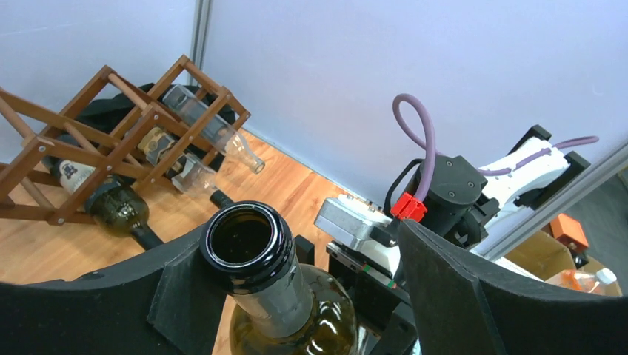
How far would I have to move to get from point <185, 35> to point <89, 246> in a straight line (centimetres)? Roughly 59.7 centimetres in a straight line.
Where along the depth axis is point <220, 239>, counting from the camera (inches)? The depth is 4.5 inches.
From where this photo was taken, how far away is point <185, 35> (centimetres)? Maybe 85.7 centimetres.
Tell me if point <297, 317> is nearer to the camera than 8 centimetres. No.
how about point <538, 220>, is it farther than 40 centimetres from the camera Yes.
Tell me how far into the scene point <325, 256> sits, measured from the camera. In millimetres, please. Maybe 719 millimetres.
